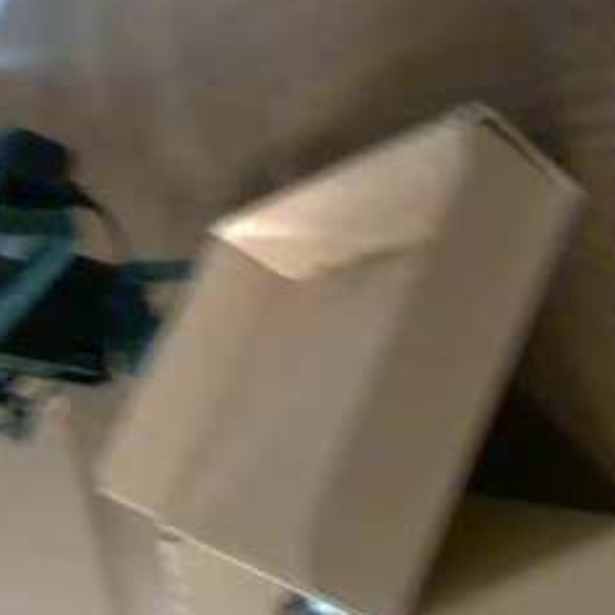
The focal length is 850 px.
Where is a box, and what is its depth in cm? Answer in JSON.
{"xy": [311, 410], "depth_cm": 31.4}
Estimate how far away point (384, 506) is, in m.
0.213
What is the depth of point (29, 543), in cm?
102.5
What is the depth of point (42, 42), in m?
0.706
